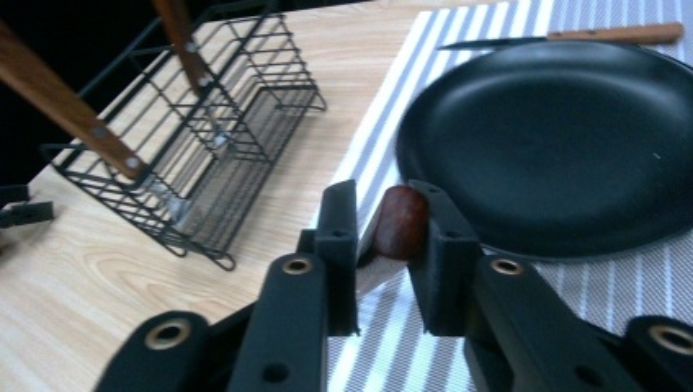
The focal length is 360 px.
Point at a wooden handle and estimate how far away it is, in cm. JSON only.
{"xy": [26, 75], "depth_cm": 15.3}
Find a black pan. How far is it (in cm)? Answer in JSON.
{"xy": [546, 131], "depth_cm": 27.4}
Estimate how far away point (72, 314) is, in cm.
33.6
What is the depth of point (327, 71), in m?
0.444
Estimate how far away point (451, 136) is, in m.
0.301
